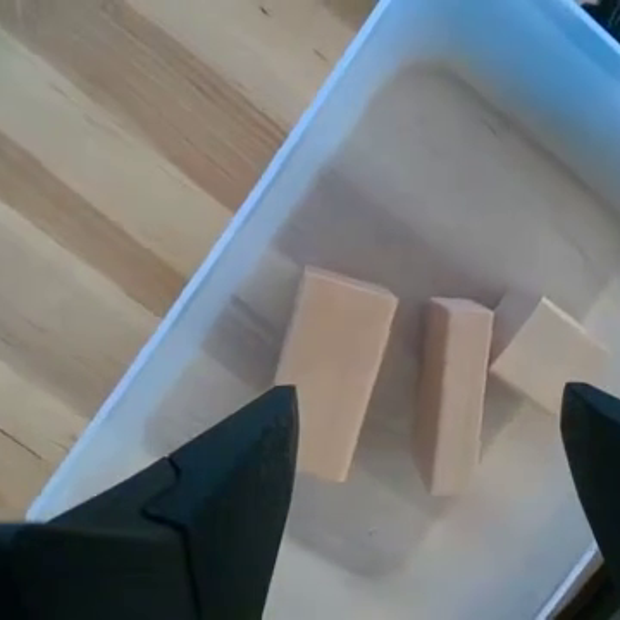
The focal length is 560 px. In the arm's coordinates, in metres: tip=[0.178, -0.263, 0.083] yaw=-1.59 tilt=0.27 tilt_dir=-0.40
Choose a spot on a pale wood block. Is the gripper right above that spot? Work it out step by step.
Pale wood block: pixel (340, 328)
Where the gripper would land: (394, 347)
Error right in the picture ≈ -0.017 m
Error up in the picture ≈ 0.007 m
Picture right, in the arm's axes = (cos(yaw), sin(yaw)) = (cos(-1.59), sin(-1.59)) = (-0.019, -1.000)
Picture up, in the arm's axes = (-sin(yaw), cos(yaw)) = (1.000, -0.019)
Move = error right × picture right + error up × picture up = -0.017 × (-0.019, -1.000) + 0.007 × (1.000, -0.019) = (0.007, 0.017) m
Goal = tip + move = (0.178, -0.263) + (0.007, 0.017) = (0.185, -0.246) m
Length of the move = √(0.007² + 0.017²) = 0.018 m
Lined up (within 0.02 m)? 0.018 < 0.02, so yes
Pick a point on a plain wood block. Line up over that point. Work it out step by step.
Plain wood block: pixel (546, 353)
Where the gripper would land: (394, 347)
Error right in the picture ≈ 0.049 m
Error up in the picture ≈ -0.002 m
Picture right, in the arm's axes = (cos(yaw), sin(yaw)) = (cos(-1.59), sin(-1.59)) = (-0.019, -1.000)
Picture up, in the arm's axes = (-sin(yaw), cos(yaw)) = (1.000, -0.019)
Move = error right × picture right + error up × picture up = 0.049 × (-0.019, -1.000) + (-0.002) × (1.000, -0.019) = (-0.003, -0.049) m
Goal = tip + move = (0.178, -0.263) + (-0.003, -0.049) = (0.175, -0.312) m
Length of the move = √((-0.003)² + (-0.049)²) = 0.049 m
Lined up before moving (within 0.02 m)? 0.049 ≥ 0.02, so no
